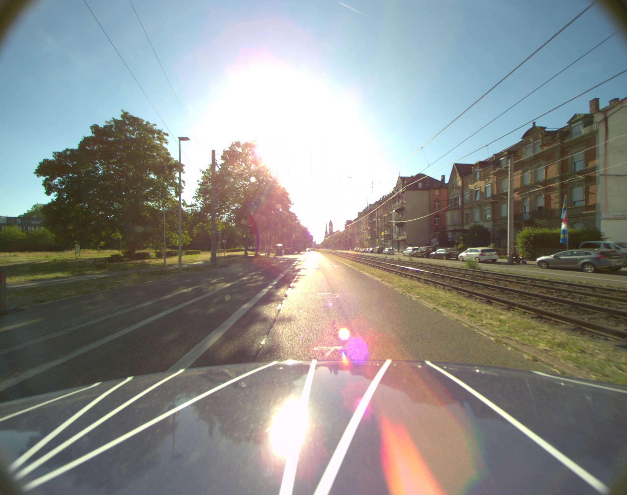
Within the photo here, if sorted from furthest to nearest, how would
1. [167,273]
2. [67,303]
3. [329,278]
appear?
[167,273], [329,278], [67,303]

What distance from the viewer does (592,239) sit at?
21.6 metres

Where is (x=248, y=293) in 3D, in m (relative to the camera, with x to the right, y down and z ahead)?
(-2.58, 1.67, 8.52)

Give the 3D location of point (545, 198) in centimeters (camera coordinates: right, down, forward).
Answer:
(2758, -617, 2634)

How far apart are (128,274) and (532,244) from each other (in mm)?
34188

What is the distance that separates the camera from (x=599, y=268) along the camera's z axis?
13.4 metres

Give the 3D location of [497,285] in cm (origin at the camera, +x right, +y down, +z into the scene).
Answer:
(741, 144, 891)

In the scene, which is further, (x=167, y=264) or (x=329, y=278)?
(x=167, y=264)

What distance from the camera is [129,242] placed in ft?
71.0

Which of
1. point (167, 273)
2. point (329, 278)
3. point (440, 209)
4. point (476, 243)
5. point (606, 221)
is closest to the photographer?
point (329, 278)

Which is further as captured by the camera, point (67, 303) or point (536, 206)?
point (536, 206)

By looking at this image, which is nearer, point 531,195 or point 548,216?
point 548,216

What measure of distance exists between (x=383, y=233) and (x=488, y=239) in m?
32.2

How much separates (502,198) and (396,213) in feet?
89.1

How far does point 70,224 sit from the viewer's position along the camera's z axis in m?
22.0

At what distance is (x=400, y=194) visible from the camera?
181 feet

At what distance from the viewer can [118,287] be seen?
29.8 feet

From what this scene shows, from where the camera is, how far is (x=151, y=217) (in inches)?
908

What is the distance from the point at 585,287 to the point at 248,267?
19.5 metres

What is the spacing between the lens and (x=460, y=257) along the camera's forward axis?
2572cm

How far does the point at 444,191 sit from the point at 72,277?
60.3 m

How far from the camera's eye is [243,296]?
790 centimetres

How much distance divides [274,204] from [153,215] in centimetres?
1389
